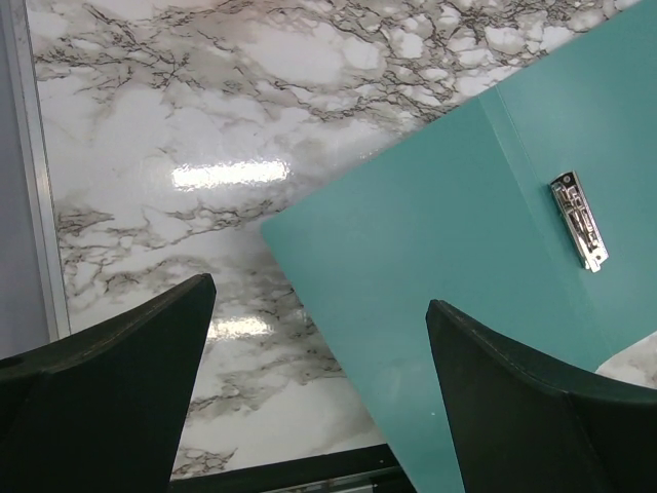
Let's figure out how wide the metal clip near 567,187 is. Tell me briefly. I'd say 2.7 cm.
The metal clip near 567,187 — depth? Tell me briefly. 38.1 cm from the camera.
distance from camera to the folder near 453,218? Tell me briefly. Maybe 36.6 cm.
